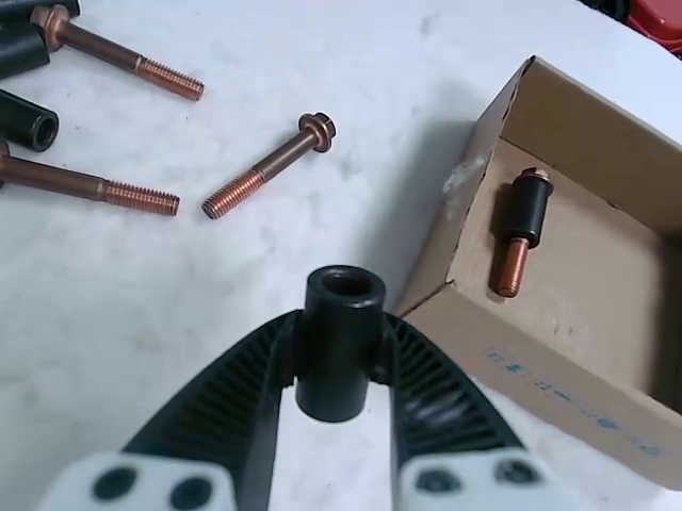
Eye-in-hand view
How far is the point at (556,172) located from the point at (25,201)? Report lengths in cm. Leave out the unit.
=> 26.6
Is the point at (81,280) nearer to the camera than the point at (84,103), or the other way round?
=> point at (81,280)
What's the z-distance of the point at (25,201) from the camera? Report lengths in cm. Leave out the unit.
=> 18.3
In terms of distance to the camera, which is greater: the point at (588,484) or the point at (556,172)?
=> point at (556,172)
Could you work out the distance between the point at (574,438) and the point at (81,280)? Report lengths in cm. Leave out the unit.
=> 21.3
From where this photo was taken, how far away is the point at (34,190)? Report lengths in cm. Leave out the unit.
=> 18.6
For this image, determine the depth of the point at (574,438). Report lengths in cm. Leave out the unit.
=> 21.3
